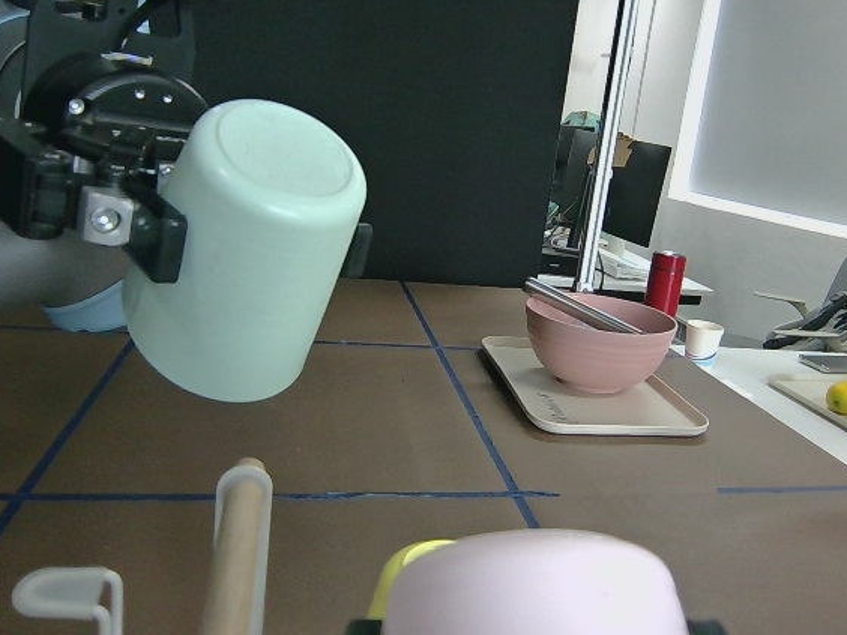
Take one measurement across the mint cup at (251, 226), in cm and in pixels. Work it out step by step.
Physical span ≈ 12.5 cm
Edge pixels: (187, 391), (297, 110)
Apparent span = sqrt((297 - 187)^2 + (391 - 110)^2) = 302 px
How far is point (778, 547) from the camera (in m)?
0.588
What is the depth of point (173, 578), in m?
0.462
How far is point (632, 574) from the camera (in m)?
0.122
